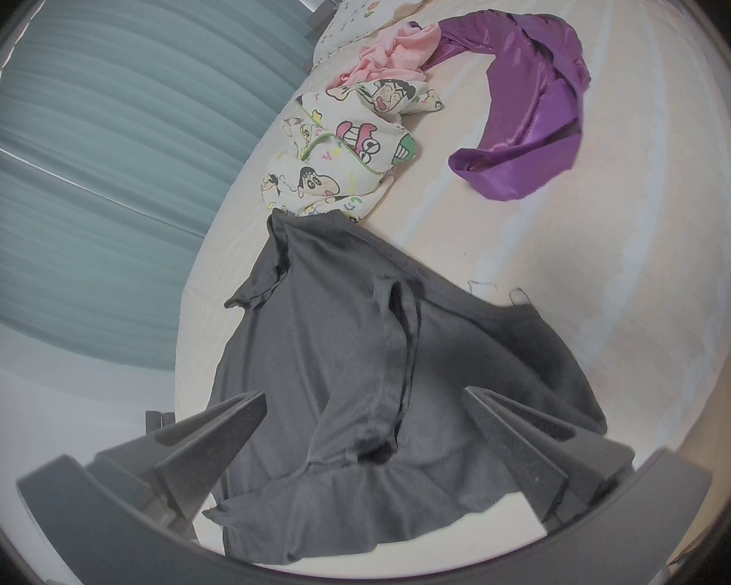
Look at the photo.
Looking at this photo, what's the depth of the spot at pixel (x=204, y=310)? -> 57.5 centimetres
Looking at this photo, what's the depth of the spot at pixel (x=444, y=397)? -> 11.7 centimetres
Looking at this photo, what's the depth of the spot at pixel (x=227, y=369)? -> 32.5 centimetres
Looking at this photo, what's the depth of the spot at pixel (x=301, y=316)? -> 23.1 centimetres
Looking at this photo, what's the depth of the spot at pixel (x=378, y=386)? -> 14.8 centimetres
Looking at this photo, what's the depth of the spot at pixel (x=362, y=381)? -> 15.5 centimetres
